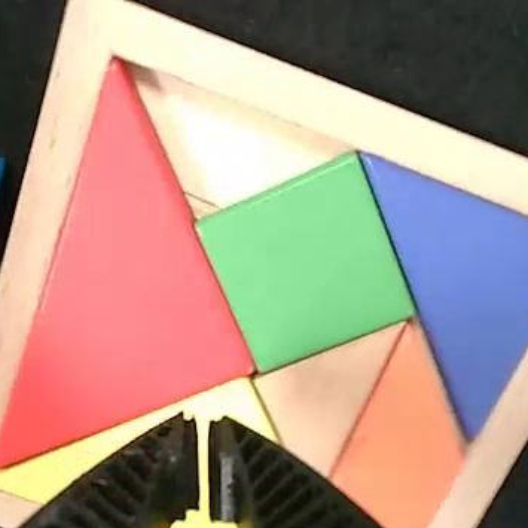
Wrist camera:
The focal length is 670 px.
1. Which side of the green square near (302, 259), right or left from the camera's view, is nearer to the yellow triangle near (37, 479) for a hand to reach in?
left
2. Would a block dropped immediately to the image-right of the green square near (302, 259) crowd the space between the green square near (302, 259) and the red triangle near (133, 333)?
no
3. If every pixel's x is replaced by image width minus x, does the yellow triangle near (37, 479) then sit to the left or right of the red triangle near (133, 333)?
right
